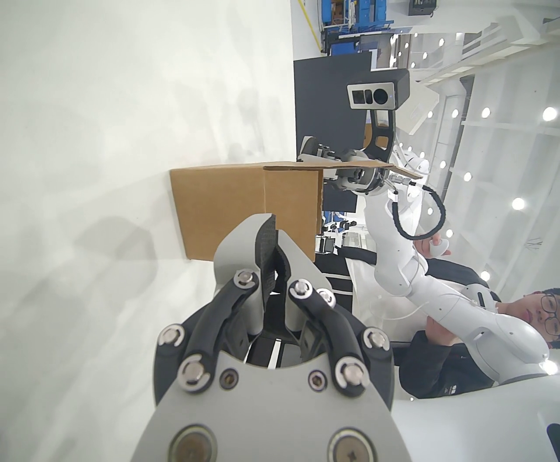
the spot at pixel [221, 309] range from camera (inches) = 3
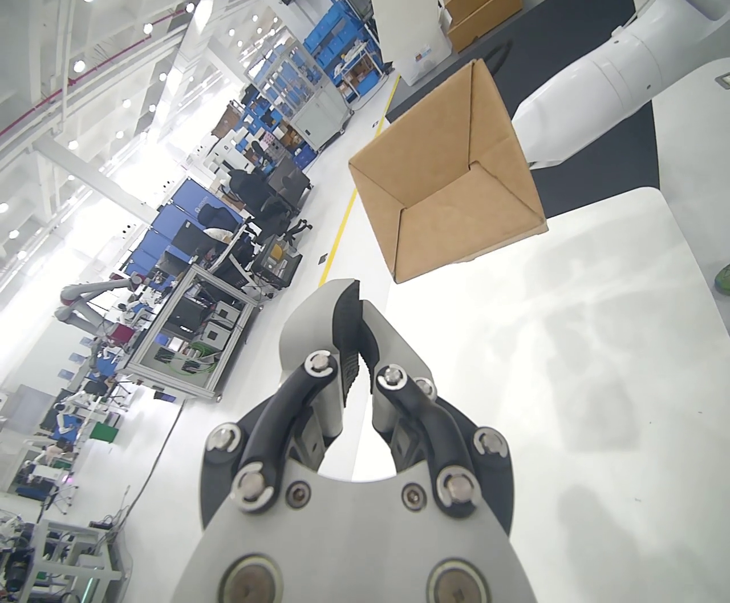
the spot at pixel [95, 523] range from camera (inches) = 117
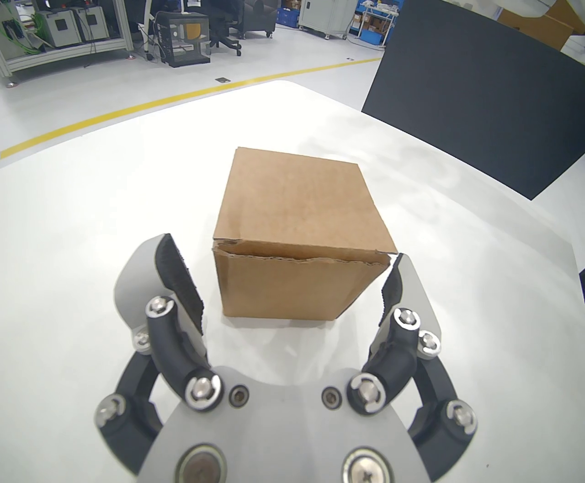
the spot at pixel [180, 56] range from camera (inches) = 84
